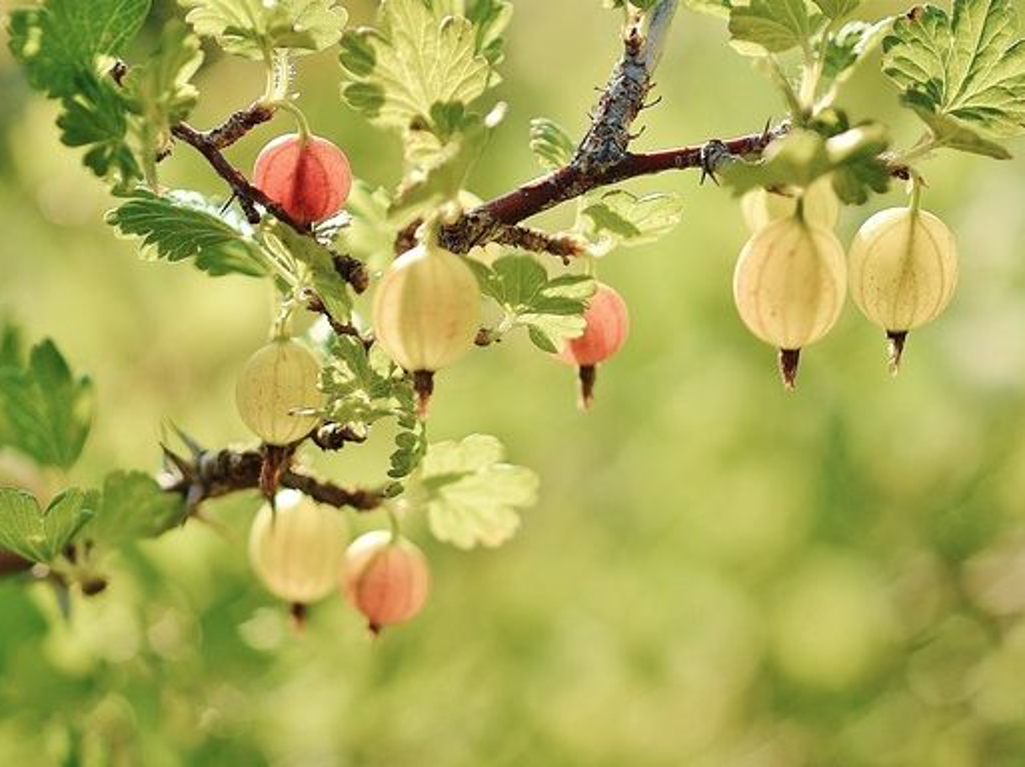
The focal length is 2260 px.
the brown branch seen at 582,182 → the ripe red berry seen at 596,338 length	3.9 cm
the green leaf seen at 970,70 → the gooseberry seen at 790,286 length	4.1 cm
the gooseberry seen at 790,286 span	2.4 cm
viewer distance to the green leaf seen at 970,70	32.4 cm
the gooseberry seen at 790,286 observed depth	31.8 cm
object width the gooseberry seen at 790,286	1.6 cm
